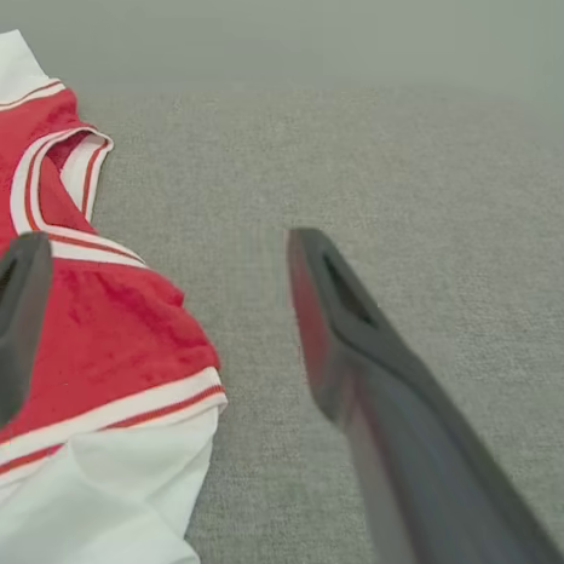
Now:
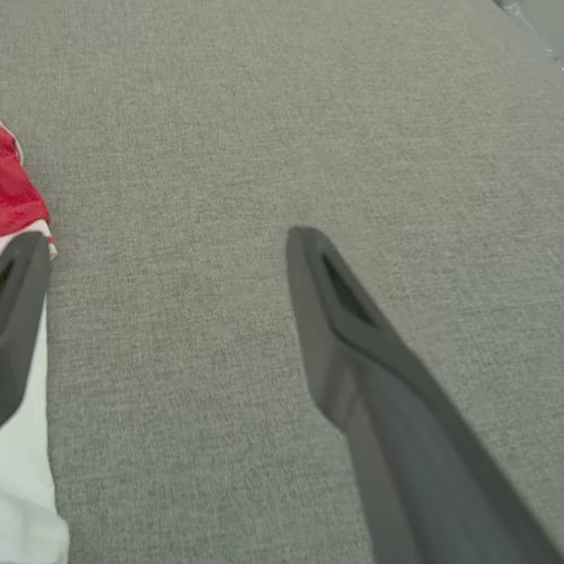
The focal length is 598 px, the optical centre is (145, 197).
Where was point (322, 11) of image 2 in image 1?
[432, 180]
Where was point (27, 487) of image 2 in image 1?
out of view
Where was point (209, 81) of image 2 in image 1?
hidden
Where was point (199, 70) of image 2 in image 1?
hidden
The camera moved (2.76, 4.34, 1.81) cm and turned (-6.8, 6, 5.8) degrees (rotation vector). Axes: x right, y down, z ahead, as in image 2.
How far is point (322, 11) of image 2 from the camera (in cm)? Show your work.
Match in image 1: (432, 180)
Lens distortion: small
Without the rotation = (432, 180) rotated by (6.8, -6, -5.8) degrees = (355, 86)
Shift in y = 86 - 11 = 75 px
Pixels from centre = 86 - 197 = -111 px
Depth = (focal length * move down - pixels from centre * move ahead) / shift = (598 * 4.34 - (-111) * 1.81) / 75 = (2595.32 - (-200.91)) / 75 = 2796.23 / 75 = 37.3 cm
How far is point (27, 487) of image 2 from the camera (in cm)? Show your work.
Match in image 1: out of view, so can't triangulate
Depth ~ 18.8 cm
